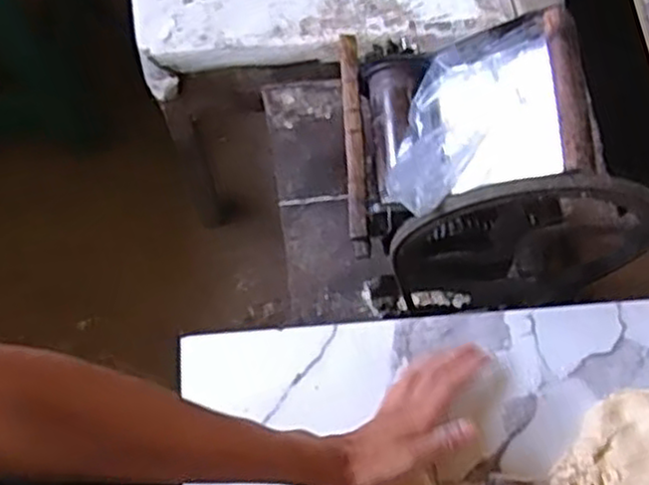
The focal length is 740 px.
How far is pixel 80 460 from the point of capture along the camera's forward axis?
0.416 m

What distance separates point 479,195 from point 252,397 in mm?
261

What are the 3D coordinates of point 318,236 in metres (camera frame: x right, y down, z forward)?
(-0.006, -0.007, 0.967)

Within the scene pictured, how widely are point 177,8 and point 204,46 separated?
0.233ft

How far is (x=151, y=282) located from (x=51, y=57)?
21.99 inches

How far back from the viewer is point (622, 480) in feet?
1.893

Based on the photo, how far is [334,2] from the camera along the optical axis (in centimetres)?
111.8

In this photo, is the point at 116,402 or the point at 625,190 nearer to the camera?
the point at 116,402

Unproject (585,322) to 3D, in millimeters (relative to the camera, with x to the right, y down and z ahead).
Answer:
(247, 75, 671)

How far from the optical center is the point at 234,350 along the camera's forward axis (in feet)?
2.174

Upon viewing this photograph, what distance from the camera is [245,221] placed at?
1.617 metres

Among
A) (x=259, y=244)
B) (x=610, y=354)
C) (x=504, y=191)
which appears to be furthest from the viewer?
(x=259, y=244)

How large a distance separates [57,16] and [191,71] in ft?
2.405

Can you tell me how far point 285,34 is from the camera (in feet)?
3.586

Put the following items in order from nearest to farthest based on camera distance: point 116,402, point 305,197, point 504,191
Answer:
point 116,402 → point 504,191 → point 305,197

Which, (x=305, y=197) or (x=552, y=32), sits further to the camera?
(x=305, y=197)

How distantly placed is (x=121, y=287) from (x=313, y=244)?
861 millimetres

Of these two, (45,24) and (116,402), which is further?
(45,24)

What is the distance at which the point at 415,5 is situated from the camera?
3.658ft

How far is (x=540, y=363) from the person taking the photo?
0.656 m

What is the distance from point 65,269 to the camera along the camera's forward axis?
67.48 inches

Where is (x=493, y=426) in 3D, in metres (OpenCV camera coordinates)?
(0.149, 0.163, 0.629)

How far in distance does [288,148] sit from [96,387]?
2.058 feet
